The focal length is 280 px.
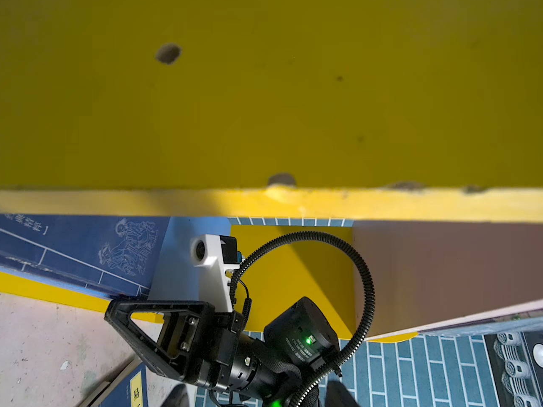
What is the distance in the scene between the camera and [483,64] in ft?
0.20

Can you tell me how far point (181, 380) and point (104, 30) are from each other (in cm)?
21.8

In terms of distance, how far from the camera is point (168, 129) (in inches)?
2.47

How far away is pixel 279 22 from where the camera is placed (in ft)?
0.24

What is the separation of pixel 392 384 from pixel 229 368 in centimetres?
76.9

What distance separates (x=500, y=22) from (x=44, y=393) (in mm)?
471

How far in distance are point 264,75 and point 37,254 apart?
164 millimetres

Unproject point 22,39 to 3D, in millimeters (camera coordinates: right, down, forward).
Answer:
(-70, -42, 80)

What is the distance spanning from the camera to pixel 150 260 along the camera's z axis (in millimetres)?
256

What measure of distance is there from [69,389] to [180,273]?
0.25 meters

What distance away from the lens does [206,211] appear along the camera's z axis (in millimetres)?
64

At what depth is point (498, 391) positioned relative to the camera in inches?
29.75

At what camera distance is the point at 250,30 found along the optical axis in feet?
0.24

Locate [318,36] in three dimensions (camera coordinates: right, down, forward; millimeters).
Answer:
(10, -35, 69)

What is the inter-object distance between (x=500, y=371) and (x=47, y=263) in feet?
3.48

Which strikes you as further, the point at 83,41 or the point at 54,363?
the point at 54,363

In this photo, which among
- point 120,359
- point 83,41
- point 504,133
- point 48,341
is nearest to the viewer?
point 504,133

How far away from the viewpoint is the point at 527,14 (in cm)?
6.5

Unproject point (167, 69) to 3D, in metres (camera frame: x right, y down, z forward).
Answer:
(-0.025, -0.030, 0.070)

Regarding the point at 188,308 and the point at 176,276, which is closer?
the point at 188,308

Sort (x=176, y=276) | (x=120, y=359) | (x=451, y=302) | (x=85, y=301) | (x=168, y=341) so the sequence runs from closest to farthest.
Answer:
(x=451, y=302) < (x=168, y=341) < (x=176, y=276) < (x=85, y=301) < (x=120, y=359)

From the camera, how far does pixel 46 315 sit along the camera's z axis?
31.7cm
